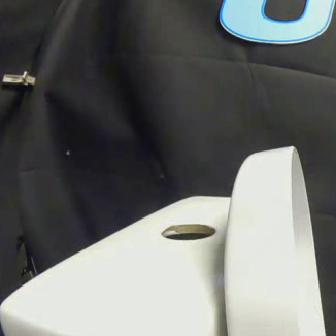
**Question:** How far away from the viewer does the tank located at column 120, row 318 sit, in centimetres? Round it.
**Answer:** 15 centimetres

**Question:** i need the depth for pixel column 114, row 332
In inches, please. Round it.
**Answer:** 6 inches

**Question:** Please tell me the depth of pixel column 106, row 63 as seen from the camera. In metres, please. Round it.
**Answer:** 0.91 metres

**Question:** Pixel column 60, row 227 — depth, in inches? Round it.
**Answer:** 40 inches

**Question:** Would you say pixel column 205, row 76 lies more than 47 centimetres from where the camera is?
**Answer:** yes

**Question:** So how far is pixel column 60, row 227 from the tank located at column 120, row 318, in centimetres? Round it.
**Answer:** 92 centimetres

